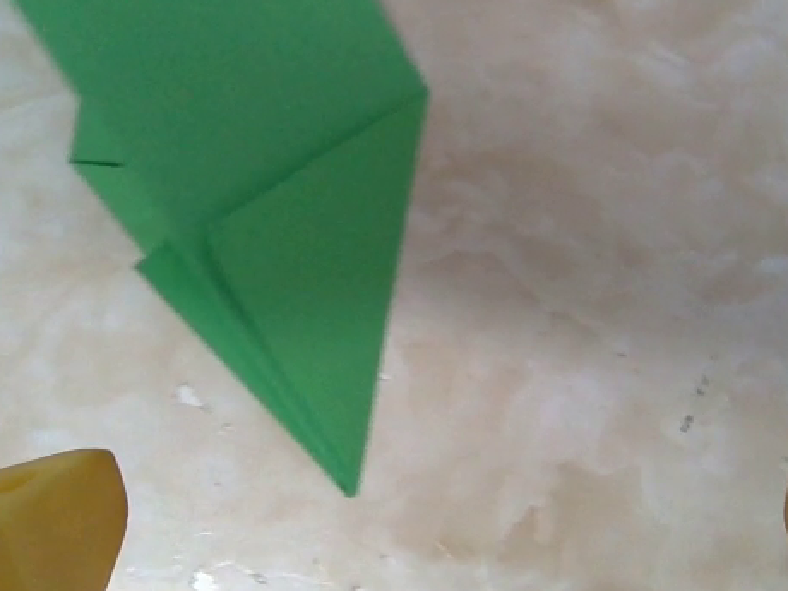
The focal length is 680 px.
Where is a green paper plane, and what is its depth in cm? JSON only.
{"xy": [257, 163], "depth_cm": 19.2}
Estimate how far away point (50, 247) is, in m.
0.203
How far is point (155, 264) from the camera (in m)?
0.193
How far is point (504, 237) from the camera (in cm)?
22.7
